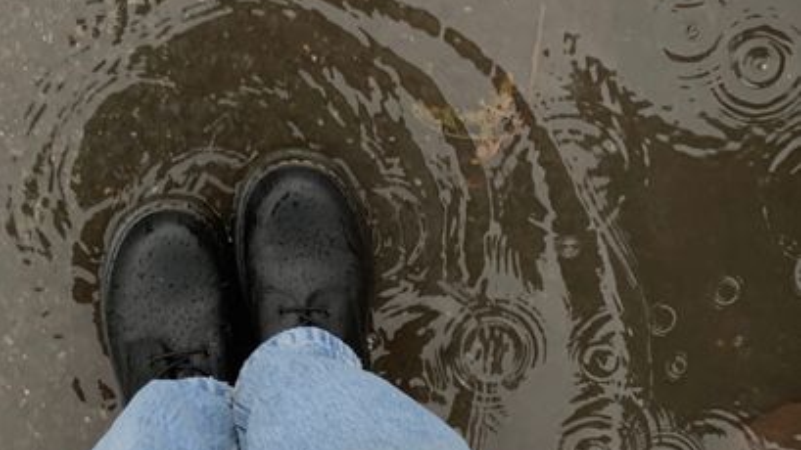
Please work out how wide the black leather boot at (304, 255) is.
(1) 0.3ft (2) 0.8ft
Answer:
1
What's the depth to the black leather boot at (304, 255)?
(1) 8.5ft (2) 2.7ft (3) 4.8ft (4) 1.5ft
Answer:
3
